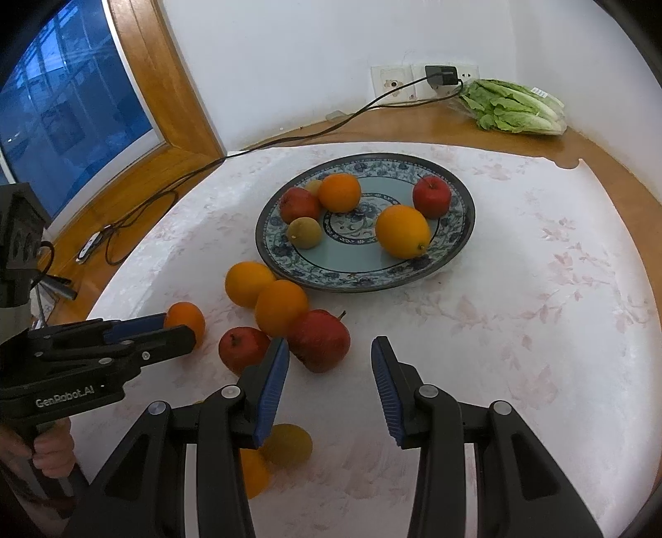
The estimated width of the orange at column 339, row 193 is 3 cm.
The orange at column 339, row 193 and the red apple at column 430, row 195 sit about 7 cm from each other.
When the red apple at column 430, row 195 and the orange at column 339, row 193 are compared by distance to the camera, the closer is the red apple.
